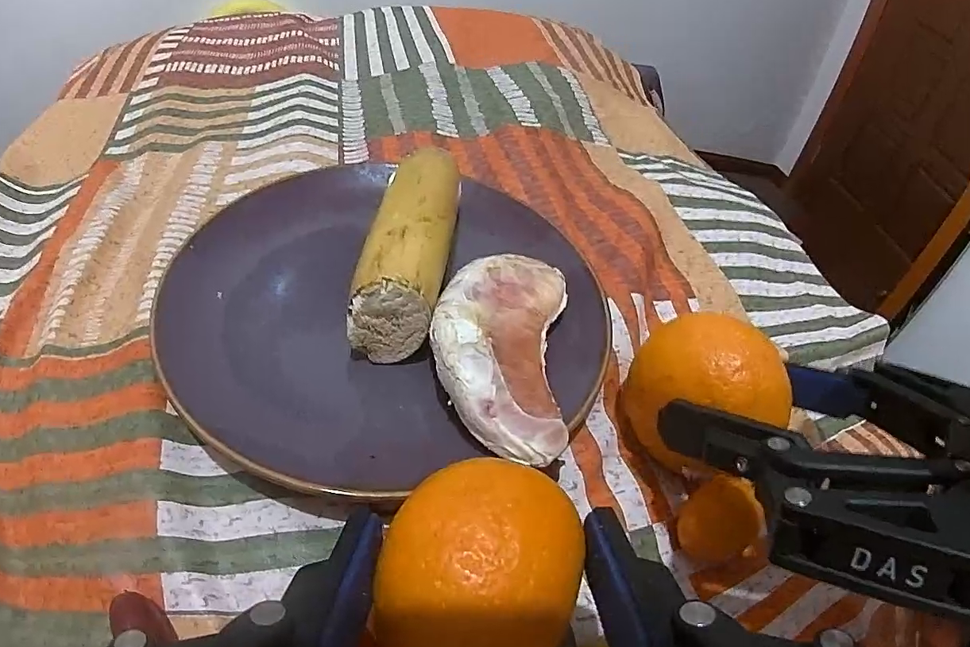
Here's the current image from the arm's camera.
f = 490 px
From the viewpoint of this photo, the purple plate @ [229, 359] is 16.8 centimetres away.
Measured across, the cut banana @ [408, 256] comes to 3.4 centimetres.
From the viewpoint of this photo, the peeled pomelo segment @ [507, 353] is 17.0 centimetres away.
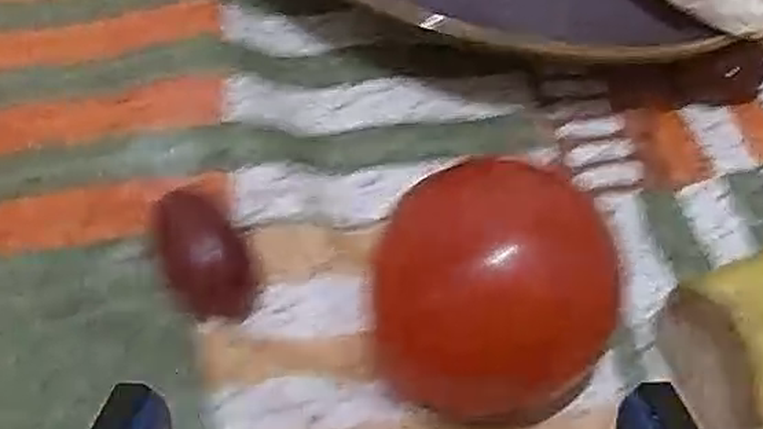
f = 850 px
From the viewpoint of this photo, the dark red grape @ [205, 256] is 16.1 centimetres away.
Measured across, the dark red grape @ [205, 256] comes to 1.8 centimetres.
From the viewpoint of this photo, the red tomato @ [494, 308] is 13.9 centimetres away.
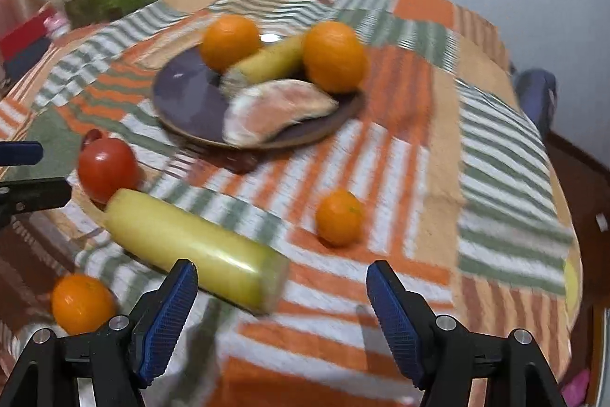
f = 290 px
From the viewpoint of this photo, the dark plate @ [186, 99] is 24.4 centimetres away.
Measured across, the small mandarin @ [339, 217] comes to 3.2 centimetres.
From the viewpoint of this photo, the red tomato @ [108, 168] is 16.5 centimetres away.
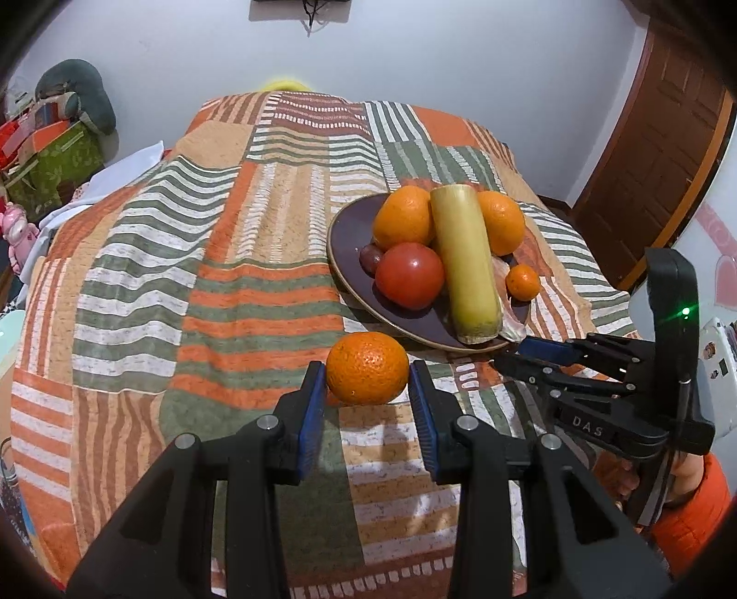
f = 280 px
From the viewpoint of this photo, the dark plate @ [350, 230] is 24.8 centimetres away.
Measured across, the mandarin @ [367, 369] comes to 3.4 centimetres.
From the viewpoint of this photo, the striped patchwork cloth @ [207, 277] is 19.4 centimetres away.
